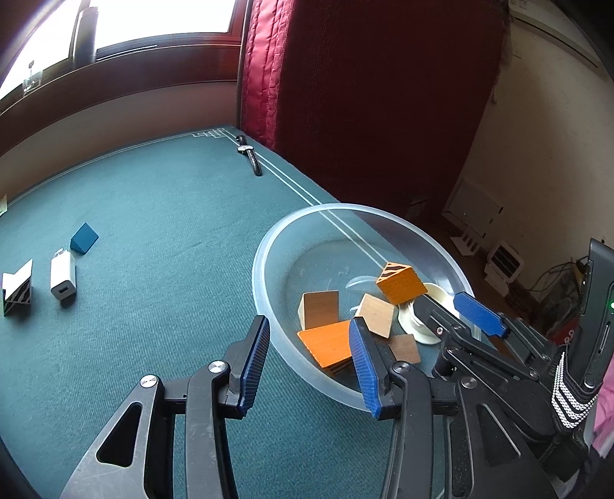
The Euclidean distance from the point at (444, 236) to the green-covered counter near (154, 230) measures 76.3 inches.
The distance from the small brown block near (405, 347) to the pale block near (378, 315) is 1.5 inches.
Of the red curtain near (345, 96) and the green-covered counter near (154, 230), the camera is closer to the green-covered counter.
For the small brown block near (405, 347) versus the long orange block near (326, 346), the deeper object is the small brown block.
